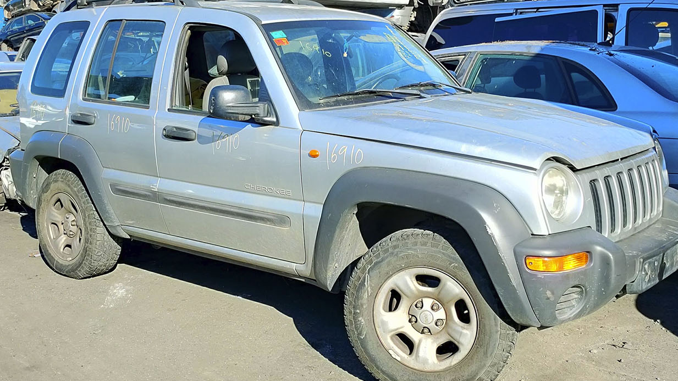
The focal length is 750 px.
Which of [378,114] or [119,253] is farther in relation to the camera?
[119,253]

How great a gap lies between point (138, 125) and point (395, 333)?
7.00ft

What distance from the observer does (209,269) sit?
5.81m

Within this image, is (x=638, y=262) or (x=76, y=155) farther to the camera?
(x=76, y=155)

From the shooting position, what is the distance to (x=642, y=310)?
15.7 ft

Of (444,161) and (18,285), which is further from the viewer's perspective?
(18,285)

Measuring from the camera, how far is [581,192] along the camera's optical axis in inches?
134

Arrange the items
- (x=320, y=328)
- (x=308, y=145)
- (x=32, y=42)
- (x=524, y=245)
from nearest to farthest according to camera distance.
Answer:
(x=524, y=245) → (x=308, y=145) → (x=320, y=328) → (x=32, y=42)

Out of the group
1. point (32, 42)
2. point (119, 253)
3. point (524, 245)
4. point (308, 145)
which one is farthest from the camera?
point (32, 42)

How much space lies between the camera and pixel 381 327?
12.1 ft

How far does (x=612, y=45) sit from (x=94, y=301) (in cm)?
471

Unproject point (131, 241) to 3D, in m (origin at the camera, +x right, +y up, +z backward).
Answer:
(-1.87, -0.46, -6.70)

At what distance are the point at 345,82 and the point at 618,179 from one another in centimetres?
159

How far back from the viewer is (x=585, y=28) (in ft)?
25.5

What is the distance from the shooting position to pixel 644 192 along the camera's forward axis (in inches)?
155

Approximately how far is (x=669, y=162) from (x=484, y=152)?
87.4 inches

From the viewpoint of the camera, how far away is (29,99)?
555 cm

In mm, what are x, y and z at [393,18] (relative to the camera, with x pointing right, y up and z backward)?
(890, 2793, -12116)

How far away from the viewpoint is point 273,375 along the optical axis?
396 centimetres

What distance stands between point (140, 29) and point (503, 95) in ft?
9.71

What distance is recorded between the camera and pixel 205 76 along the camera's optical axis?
4.86 m

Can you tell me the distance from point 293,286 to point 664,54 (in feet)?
11.8

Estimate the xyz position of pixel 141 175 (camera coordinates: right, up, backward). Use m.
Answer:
(-1.25, 0.10, -4.70)
